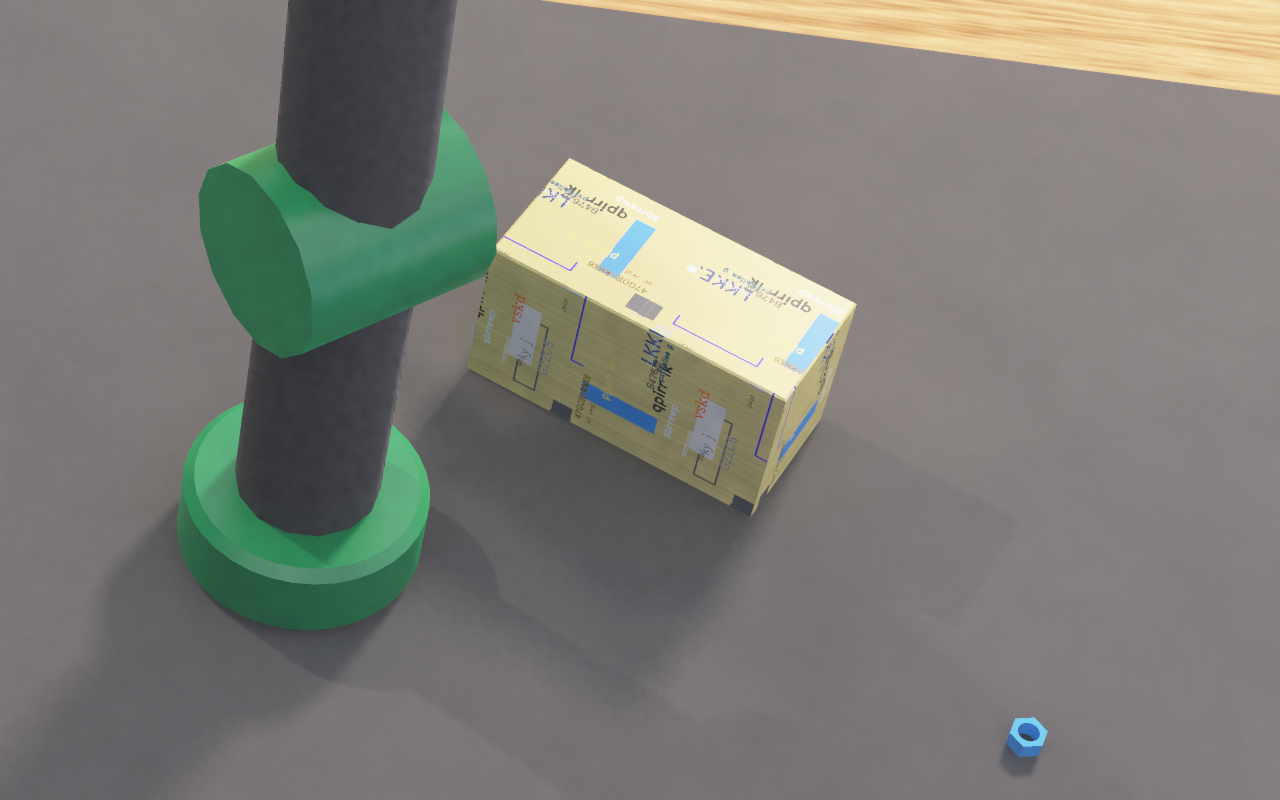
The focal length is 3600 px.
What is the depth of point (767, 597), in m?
1.364
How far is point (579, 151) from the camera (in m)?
1.505
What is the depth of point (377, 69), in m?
1.133
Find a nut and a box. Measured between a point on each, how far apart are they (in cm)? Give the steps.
Nut: pixel (1030, 730), depth: about 133.9 cm
Box: pixel (659, 335), depth: about 134.9 cm
Difference across the image: about 20.2 cm
Depth difference = 134.9 - 133.9 = 1.0 cm
Total distance = sqrt(difference across the image^2 + depth difference^2) = sqrt(20.2^2 + 1.0^2) = 20.2 cm
